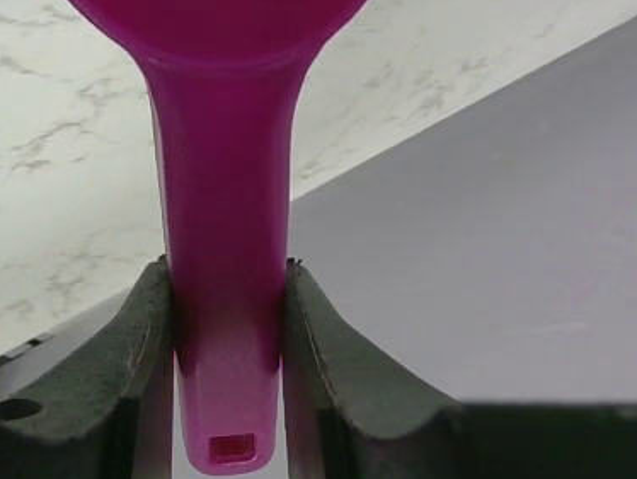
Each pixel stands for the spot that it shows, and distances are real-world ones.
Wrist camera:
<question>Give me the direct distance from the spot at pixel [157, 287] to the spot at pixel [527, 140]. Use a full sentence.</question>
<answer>As the crow flies, the spot at pixel [157, 287] to the spot at pixel [527, 140] is 16.6 in.</answer>
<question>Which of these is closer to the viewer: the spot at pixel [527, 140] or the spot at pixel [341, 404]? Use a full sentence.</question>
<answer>Comparing how far the spot at pixel [527, 140] and the spot at pixel [341, 404] are from the camera, the nearer is the spot at pixel [341, 404].</answer>
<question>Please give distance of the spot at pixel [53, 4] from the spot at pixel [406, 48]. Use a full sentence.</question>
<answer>In the real scene, the spot at pixel [53, 4] and the spot at pixel [406, 48] are separated by 7.7 in, point to point.</answer>
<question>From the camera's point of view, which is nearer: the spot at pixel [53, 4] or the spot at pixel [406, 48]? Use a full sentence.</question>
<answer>When the spot at pixel [53, 4] and the spot at pixel [406, 48] are compared by distance to the camera, the closer is the spot at pixel [53, 4].</answer>
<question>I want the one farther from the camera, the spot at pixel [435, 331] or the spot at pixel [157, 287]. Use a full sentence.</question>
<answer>Between the spot at pixel [435, 331] and the spot at pixel [157, 287], the one lying at greater depth is the spot at pixel [435, 331].</answer>
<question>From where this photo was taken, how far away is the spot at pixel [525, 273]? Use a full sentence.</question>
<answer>In this image, the depth of the spot at pixel [525, 273] is roughly 18.2 in.</answer>
